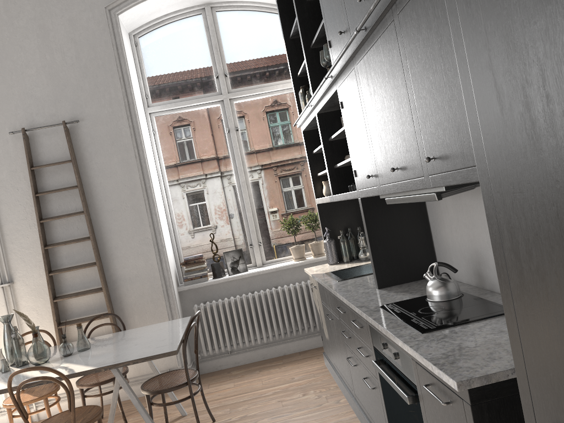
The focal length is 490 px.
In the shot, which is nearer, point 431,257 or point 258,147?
point 431,257

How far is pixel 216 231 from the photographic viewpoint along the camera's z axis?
5.42 metres

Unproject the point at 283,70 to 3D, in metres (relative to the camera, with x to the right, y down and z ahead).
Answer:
(0.02, -1.64, 5.49)

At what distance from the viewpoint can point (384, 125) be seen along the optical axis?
2330 millimetres

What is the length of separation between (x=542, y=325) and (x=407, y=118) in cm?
120

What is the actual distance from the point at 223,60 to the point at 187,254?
218 centimetres

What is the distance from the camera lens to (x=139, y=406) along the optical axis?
335cm

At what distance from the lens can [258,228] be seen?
5.44m

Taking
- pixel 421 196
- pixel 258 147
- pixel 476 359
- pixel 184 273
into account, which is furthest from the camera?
pixel 258 147

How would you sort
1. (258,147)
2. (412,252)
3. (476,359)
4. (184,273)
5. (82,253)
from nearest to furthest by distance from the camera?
(476,359) → (412,252) → (82,253) → (184,273) → (258,147)

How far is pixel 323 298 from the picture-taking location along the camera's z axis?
4.06 meters

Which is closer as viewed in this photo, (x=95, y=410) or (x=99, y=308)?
(x=95, y=410)

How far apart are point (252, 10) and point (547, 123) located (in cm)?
511

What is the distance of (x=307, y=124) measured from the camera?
14.0ft

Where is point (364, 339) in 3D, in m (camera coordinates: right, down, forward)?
(0.47, 0.71, 2.79)

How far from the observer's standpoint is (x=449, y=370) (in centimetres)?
158

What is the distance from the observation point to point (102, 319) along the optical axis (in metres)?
4.81

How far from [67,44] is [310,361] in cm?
393

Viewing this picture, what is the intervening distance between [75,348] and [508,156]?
3797mm

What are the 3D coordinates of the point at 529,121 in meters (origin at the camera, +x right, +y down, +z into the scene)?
(0.47, -0.18, 0.93)

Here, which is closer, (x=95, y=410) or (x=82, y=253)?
(x=95, y=410)

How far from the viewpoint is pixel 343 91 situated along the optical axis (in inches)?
115

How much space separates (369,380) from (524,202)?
212cm
